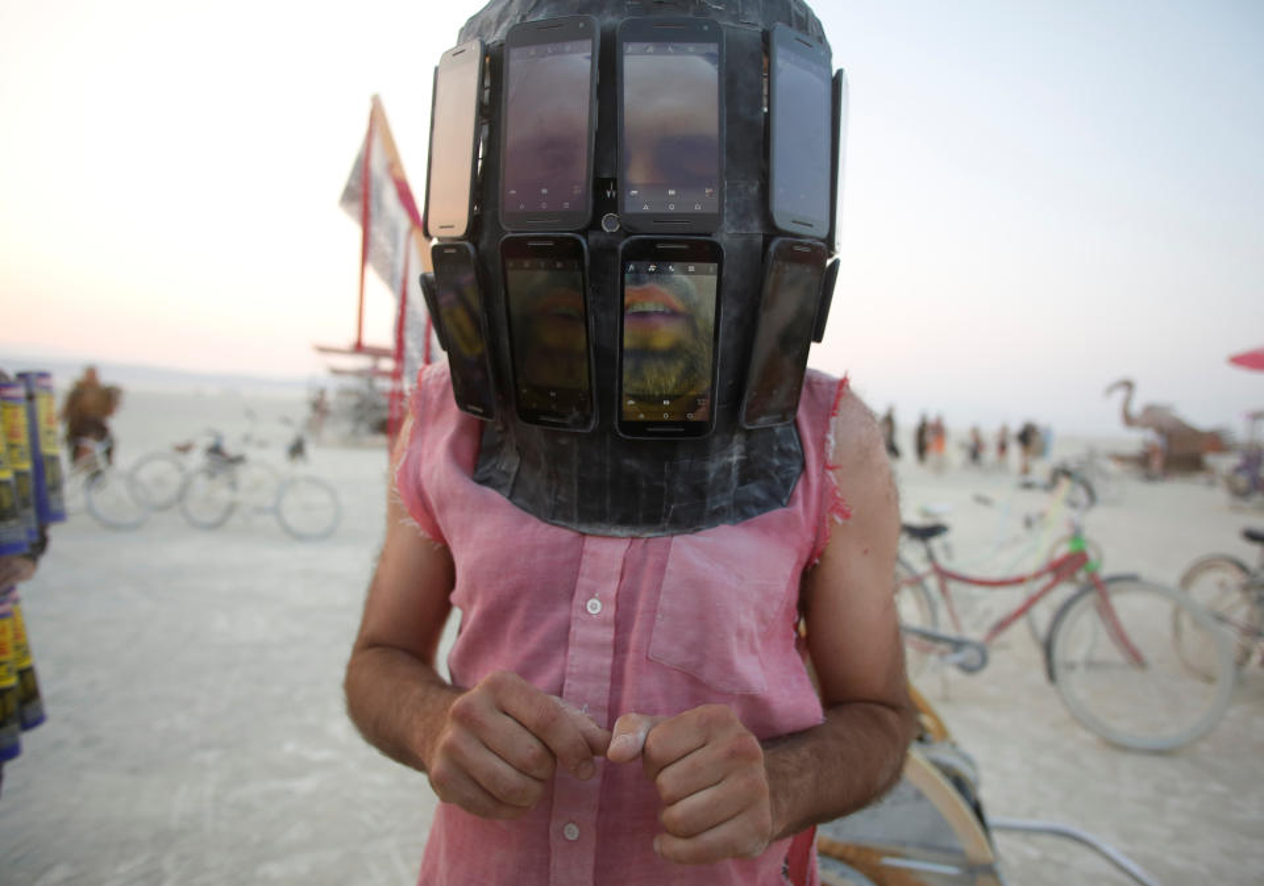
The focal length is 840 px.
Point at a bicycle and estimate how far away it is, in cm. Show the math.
Position in the image: (1086, 644)
Opposite edges: (897, 575), (1231, 694)
Size in the image = sqrt((1231 - 897)^2 + (694 - 575)^2) = 355 px
Real size: about 152.0 cm
Depth = focal length * real size / size in the image = 840 * 152.0 / 355 = 359.7 cm
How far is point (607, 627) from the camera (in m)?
1.152
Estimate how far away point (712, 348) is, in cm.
112.7
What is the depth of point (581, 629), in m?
1.154
